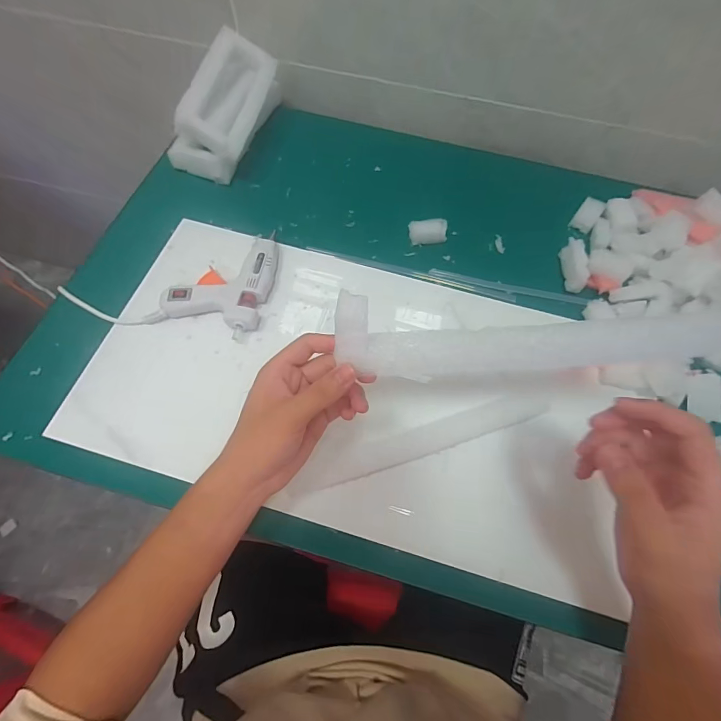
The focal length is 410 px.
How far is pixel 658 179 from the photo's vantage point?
0.592m

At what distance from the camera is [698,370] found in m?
0.442

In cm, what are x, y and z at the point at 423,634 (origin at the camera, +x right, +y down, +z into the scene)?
(9.1, 39.4, 58.5)

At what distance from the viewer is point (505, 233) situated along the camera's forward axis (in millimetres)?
546

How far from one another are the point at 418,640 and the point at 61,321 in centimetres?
62.2

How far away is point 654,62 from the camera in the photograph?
0.510 meters

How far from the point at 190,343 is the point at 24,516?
40.47 inches

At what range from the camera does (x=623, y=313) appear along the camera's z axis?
1.559 ft

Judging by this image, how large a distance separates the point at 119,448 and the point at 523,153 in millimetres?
679

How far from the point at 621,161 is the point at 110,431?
0.752 m

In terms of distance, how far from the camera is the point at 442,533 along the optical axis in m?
0.379

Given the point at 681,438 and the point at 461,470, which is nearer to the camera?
the point at 681,438

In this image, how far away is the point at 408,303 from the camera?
1.587 feet

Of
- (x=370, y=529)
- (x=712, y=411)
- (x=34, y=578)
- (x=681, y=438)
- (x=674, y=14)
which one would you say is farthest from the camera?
(x=34, y=578)

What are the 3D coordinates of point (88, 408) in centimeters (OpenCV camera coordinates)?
(-27.5, 4.8, 41.1)

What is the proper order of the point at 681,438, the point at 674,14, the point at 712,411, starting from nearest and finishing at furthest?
the point at 681,438 < the point at 712,411 < the point at 674,14

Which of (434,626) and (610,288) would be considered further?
(434,626)

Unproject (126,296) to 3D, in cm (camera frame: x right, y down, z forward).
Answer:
(-27.4, -7.5, 47.7)

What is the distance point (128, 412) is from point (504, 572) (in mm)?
396

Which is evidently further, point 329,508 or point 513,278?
point 513,278

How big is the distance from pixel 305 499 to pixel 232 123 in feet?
1.560

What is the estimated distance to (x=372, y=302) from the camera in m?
0.476

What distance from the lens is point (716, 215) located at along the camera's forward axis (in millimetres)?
519
